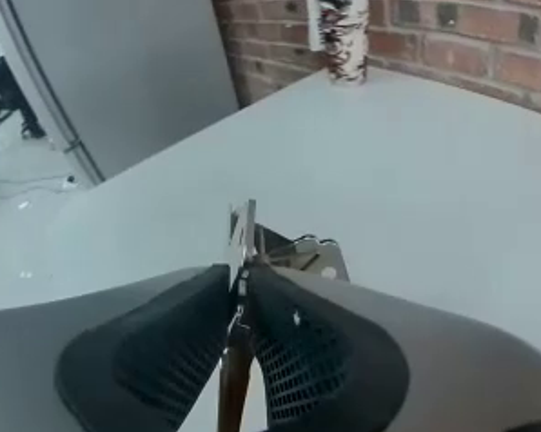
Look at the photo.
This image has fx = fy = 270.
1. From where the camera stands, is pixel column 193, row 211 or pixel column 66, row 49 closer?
pixel column 193, row 211
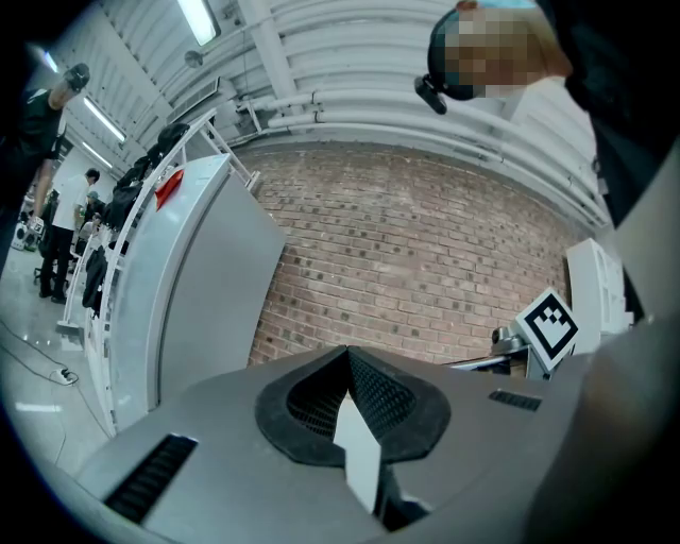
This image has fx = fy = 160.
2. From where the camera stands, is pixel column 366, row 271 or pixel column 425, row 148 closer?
pixel column 366, row 271
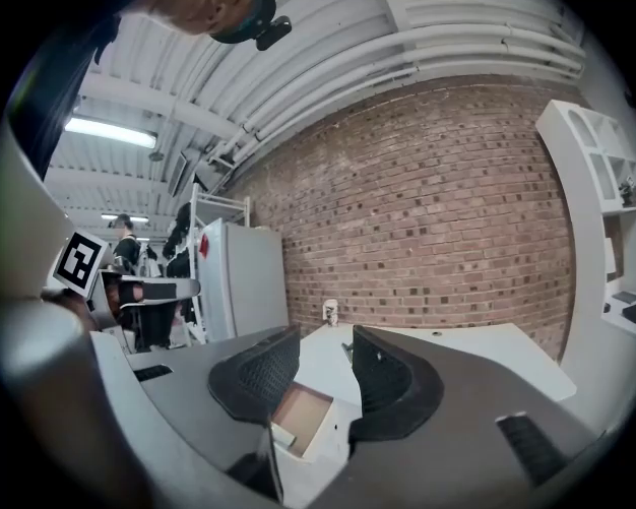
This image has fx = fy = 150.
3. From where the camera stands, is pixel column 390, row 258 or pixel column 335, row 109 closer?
pixel column 390, row 258
